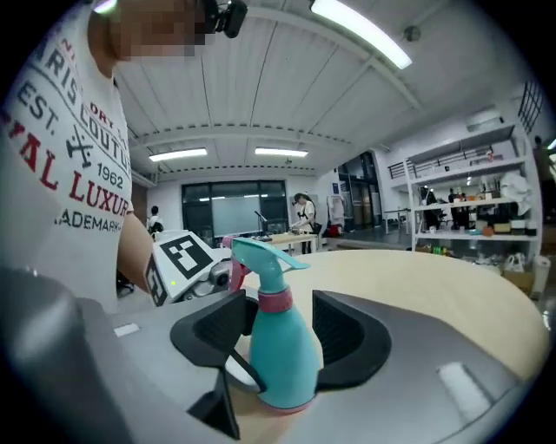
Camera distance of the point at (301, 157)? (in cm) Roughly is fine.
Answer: 359 cm
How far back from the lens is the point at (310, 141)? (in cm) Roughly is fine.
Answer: 255 cm
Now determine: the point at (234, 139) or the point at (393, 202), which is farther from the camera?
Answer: the point at (393, 202)
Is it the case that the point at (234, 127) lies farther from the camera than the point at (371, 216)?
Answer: nope
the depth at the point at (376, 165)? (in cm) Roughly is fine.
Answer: 555 cm
